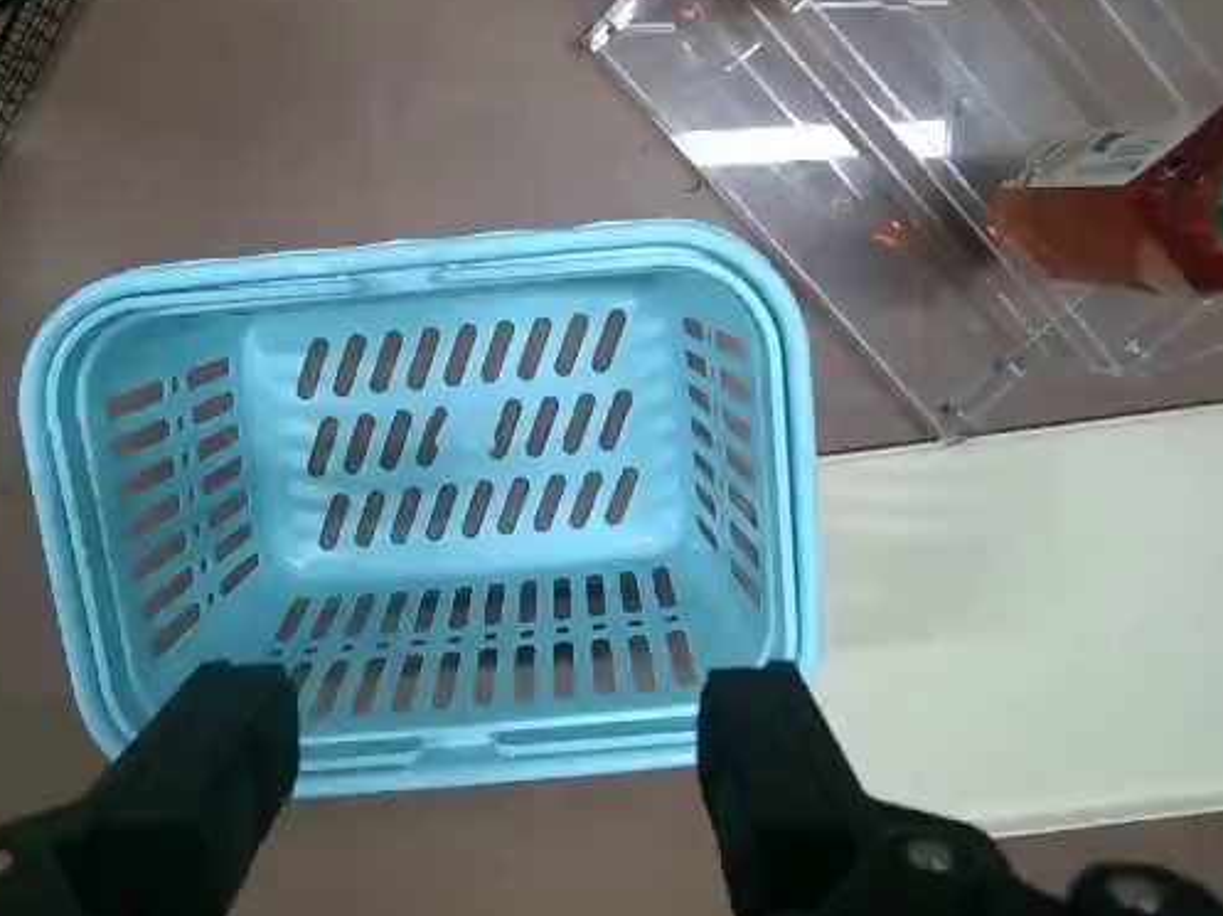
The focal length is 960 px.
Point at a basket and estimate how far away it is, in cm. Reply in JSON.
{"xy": [419, 277], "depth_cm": 38.4}
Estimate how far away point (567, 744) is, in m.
0.412
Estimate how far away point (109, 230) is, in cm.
54.9
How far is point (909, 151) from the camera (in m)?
0.539
